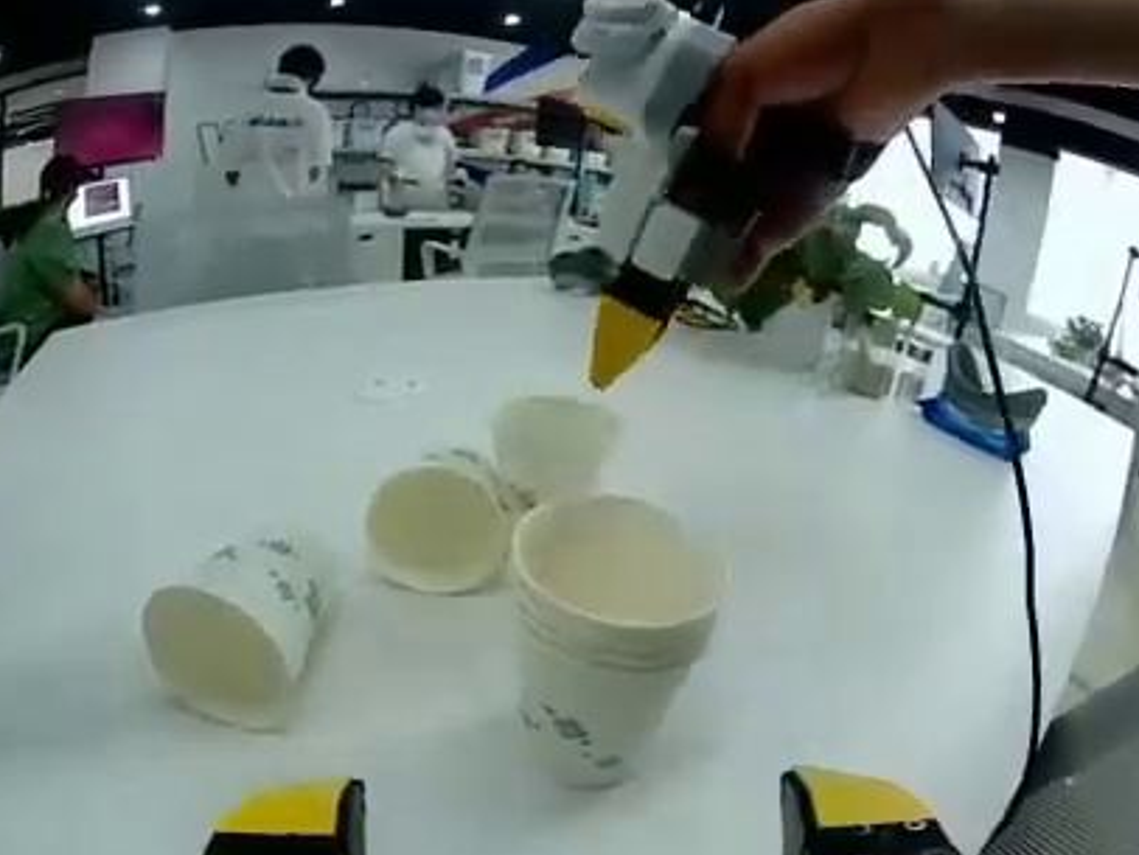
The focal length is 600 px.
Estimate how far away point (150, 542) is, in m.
0.315
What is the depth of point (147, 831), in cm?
16.2
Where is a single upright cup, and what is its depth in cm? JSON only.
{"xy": [554, 441], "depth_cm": 31.1}
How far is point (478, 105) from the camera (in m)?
4.143
